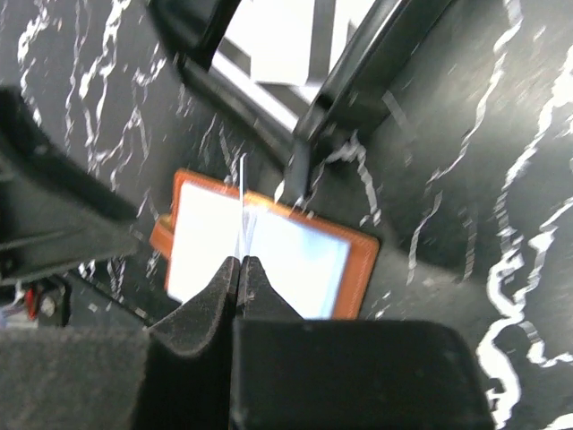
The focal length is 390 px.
fingers to the card holder at (364, 245) forward along the approach axis (metres):
0.049
the card holder at (364, 245) lateral side vs the fingertips:
right
